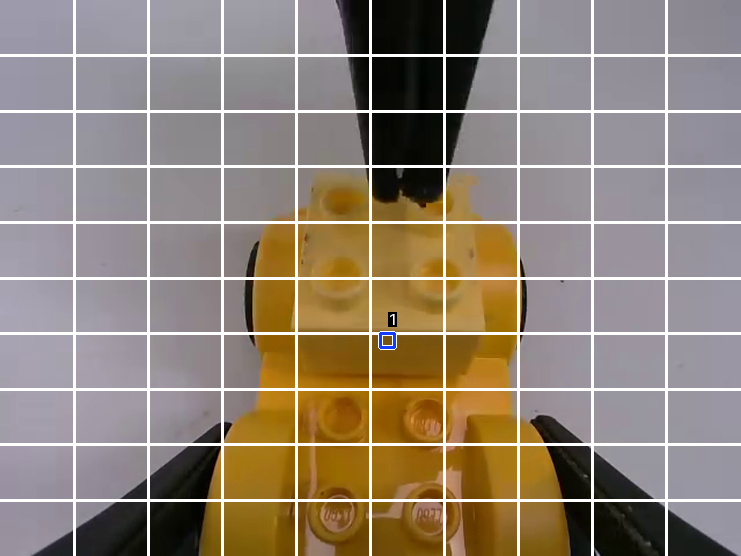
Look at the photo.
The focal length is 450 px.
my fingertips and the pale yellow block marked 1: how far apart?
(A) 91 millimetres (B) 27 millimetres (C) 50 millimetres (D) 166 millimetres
B
